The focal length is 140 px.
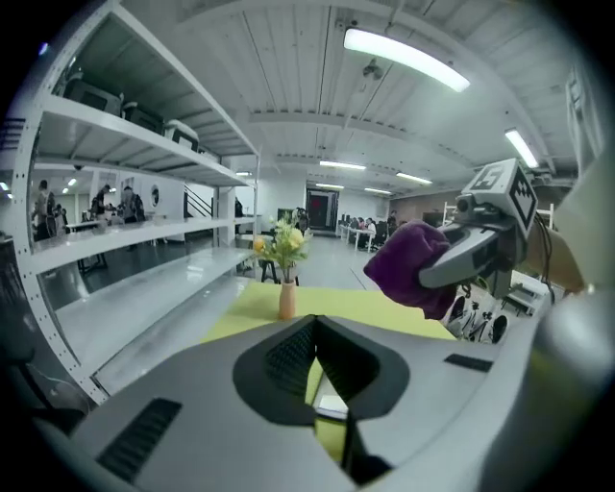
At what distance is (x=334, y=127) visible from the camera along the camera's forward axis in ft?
7.01

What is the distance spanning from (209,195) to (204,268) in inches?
173.63

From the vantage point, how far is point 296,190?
16.215ft

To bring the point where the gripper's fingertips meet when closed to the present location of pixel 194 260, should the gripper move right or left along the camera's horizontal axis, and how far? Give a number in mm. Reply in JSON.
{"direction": "left", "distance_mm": 1155}

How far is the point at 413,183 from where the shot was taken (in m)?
4.45

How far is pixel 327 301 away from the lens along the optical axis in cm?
59.4

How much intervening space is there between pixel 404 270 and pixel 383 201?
19.964 ft

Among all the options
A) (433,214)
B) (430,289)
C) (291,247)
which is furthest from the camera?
(433,214)

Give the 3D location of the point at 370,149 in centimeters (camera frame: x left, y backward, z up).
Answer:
(-147.1, -301.4, 236.1)

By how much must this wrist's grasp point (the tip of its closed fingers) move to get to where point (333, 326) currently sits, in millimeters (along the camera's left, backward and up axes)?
(-8, 20, -1)

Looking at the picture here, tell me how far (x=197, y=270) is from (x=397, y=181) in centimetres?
593.9

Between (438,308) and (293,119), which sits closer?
(438,308)

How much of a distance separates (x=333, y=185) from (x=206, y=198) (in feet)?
14.72

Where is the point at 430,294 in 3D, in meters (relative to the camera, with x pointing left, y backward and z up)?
(-0.131, -0.128, -0.054)

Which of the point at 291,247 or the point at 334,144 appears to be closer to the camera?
the point at 291,247

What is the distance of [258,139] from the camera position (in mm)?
2676

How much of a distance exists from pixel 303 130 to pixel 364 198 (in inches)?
140.05

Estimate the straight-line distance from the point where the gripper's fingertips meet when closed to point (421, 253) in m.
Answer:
0.12

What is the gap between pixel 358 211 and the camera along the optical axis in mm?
5343

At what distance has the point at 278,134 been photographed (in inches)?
105.90

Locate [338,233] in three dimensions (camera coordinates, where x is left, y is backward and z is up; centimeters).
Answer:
(-112.4, -563.0, 46.4)

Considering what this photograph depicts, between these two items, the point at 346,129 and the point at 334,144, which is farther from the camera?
the point at 334,144

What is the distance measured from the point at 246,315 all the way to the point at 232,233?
1.90 m

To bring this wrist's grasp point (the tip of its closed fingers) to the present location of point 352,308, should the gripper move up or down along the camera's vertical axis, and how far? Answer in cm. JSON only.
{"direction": "down", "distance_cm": 20.3}

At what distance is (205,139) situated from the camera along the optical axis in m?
1.11

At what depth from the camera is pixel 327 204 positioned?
17.764ft

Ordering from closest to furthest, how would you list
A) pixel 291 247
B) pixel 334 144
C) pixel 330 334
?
pixel 330 334 → pixel 291 247 → pixel 334 144
